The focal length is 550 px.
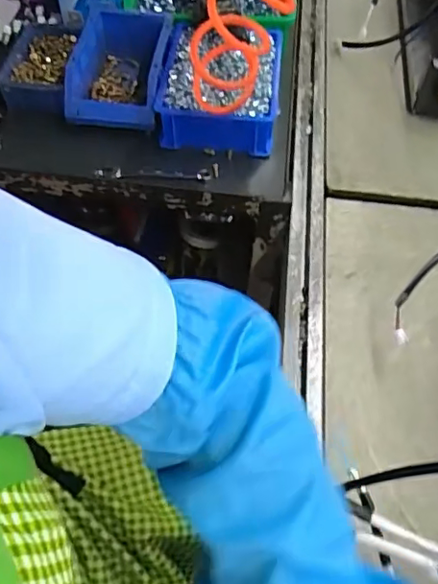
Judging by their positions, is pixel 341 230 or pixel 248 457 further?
pixel 341 230

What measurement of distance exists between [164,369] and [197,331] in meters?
0.031

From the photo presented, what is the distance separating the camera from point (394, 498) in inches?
19.54

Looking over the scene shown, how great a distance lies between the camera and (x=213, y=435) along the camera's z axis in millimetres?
314

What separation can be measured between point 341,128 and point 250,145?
162 mm

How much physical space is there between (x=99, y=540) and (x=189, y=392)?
0.318 m

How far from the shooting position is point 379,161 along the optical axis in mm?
709

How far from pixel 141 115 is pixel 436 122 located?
16.19 inches

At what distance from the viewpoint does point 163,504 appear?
0.584 m

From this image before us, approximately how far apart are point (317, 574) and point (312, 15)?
89.1cm

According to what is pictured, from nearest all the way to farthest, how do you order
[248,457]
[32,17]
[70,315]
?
[70,315] → [248,457] → [32,17]

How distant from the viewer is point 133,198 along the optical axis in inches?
26.60

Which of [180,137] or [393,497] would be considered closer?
[393,497]

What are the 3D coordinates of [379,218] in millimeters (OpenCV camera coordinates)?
(198, -92, 666)

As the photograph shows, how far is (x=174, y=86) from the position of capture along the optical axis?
0.656 metres

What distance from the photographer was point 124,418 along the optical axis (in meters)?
0.308

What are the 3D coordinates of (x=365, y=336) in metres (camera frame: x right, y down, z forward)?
(0.151, 0.044, 0.570)

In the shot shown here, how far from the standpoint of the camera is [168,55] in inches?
27.39

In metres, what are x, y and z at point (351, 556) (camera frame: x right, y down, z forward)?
(0.068, 0.135, 0.298)

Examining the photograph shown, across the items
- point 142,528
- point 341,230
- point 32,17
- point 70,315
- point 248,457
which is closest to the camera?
point 70,315

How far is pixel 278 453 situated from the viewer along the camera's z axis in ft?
1.017

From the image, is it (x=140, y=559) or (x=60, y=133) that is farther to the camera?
(x=60, y=133)

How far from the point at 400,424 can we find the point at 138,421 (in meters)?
0.307
